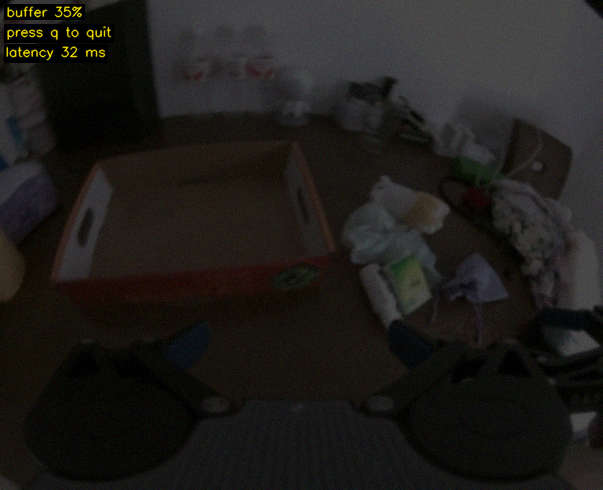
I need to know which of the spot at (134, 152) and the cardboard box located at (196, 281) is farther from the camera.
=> spot at (134, 152)
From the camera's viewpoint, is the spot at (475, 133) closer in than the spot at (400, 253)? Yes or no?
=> No.
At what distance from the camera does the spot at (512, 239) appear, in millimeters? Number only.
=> 425
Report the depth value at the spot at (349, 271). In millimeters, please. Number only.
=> 372
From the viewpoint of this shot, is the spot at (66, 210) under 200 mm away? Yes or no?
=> No.
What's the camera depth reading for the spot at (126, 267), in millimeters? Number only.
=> 328
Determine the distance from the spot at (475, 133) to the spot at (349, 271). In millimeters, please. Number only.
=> 721
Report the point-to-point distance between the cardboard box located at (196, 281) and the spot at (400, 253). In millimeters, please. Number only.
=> 250
